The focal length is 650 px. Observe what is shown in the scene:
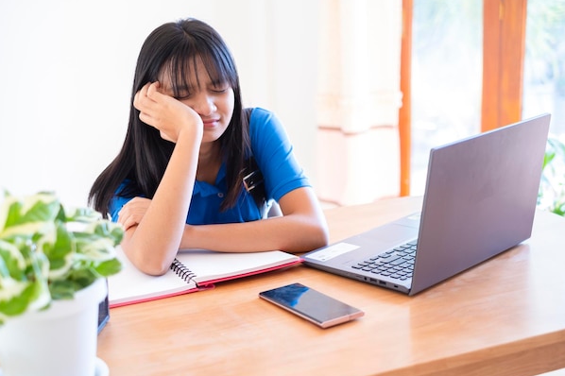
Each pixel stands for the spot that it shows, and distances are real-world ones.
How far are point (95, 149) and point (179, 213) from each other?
68.1 inches

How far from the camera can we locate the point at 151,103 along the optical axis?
4.57ft

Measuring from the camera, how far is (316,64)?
9.84ft

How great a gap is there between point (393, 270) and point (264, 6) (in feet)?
7.28

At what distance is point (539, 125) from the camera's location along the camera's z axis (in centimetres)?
123

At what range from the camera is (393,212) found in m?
1.57

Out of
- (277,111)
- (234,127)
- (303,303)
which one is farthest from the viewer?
(277,111)

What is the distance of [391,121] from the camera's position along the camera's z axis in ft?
9.02

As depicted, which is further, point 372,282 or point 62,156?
point 62,156

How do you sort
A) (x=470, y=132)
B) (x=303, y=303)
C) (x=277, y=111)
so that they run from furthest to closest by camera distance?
(x=277, y=111) > (x=470, y=132) > (x=303, y=303)

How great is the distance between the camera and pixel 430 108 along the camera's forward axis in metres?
2.85

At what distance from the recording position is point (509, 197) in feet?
3.93

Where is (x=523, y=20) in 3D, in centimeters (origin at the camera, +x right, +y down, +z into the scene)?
(87, -60, 235)

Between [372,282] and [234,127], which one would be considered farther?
[234,127]

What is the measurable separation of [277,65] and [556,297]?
7.46ft

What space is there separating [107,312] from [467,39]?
2060 mm

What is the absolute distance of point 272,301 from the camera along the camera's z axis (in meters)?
1.05

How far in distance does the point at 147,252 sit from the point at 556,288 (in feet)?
2.30

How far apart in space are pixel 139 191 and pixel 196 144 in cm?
28

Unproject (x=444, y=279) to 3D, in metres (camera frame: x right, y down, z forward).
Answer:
(0.28, 0.16, 1.12)

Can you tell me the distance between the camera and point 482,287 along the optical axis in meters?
1.09

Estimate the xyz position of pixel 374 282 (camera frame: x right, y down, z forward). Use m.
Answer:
(0.16, 0.16, 1.11)
